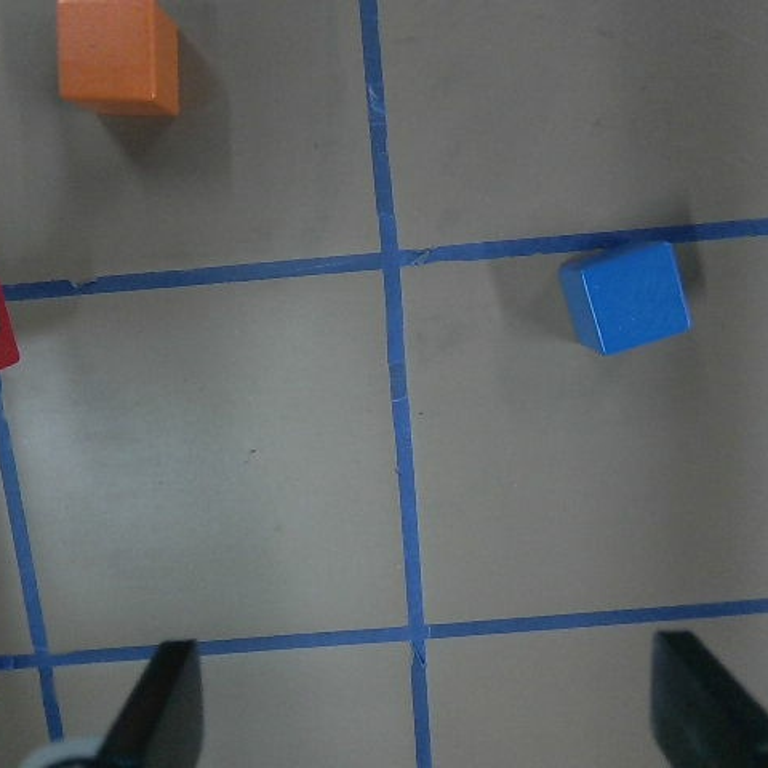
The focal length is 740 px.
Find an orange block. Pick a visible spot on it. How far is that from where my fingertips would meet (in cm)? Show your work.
Where the fingertips would meet: pixel (421, 654), depth ≈ 16.0 cm
Orange block: pixel (116, 44), depth ≈ 36.8 cm
Ahead = object depth - fingertip depth = 36.8 - 16.0 = 20.8 cm
Right of the fingertips ≈ -13.6 cm
Down from the fingertips ≈ -22.8 cm
Total distance = √(ahead² + right² + down²) = √(20.8² + (-13.6)² + (-22.8)²) = 33.7 cm
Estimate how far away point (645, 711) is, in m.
0.49
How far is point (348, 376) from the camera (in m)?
0.45
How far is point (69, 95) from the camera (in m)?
0.37
